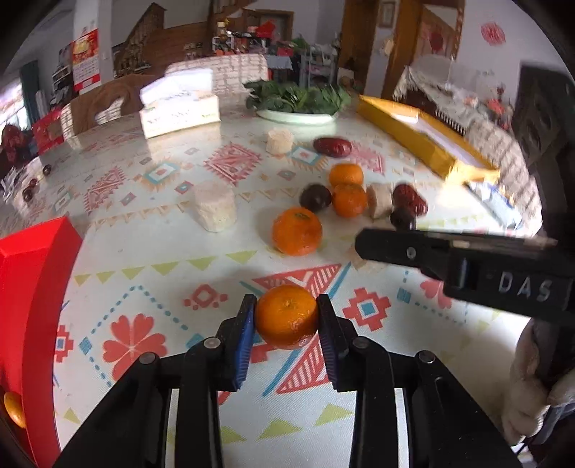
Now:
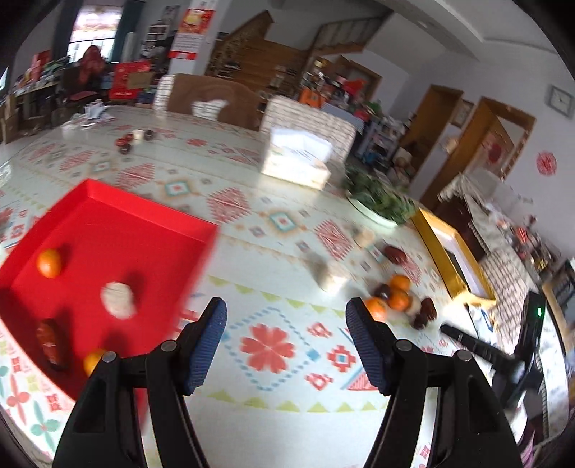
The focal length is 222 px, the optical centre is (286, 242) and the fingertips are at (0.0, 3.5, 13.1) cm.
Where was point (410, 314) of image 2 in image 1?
[377, 215]
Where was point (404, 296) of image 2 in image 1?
[355, 191]
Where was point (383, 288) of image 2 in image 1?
[315, 191]
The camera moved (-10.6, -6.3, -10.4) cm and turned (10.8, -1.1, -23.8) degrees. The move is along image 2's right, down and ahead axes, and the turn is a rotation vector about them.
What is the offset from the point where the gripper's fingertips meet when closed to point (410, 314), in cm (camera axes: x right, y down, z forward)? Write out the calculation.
Match in image 1: (377, 215)
Lens distortion: too large to triangulate
Depth ≈ 29.2 cm
Right of the camera ≈ 19.1 cm
Down from the camera ≈ 11.1 cm
From the fingertips = (right, down, depth) − fingertips = (19.1, 11.1, 29.2) − (0.0, 3.5, 13.1) = (19.1, 7.6, 16.1) cm
Is that point where the fingertips would close? no
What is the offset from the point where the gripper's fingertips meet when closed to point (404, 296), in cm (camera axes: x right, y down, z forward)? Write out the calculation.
Match in image 1: (355, 191)
Lens distortion: too large to triangulate
Depth ≈ 28.7 cm
Right of the camera ≈ 17.3 cm
Down from the camera ≈ 7.9 cm
From the fingertips = (right, down, depth) − fingertips = (17.3, 7.9, 28.7) − (0.0, 3.5, 13.1) = (17.3, 4.4, 15.6) cm
Is that point where the fingertips would close? no
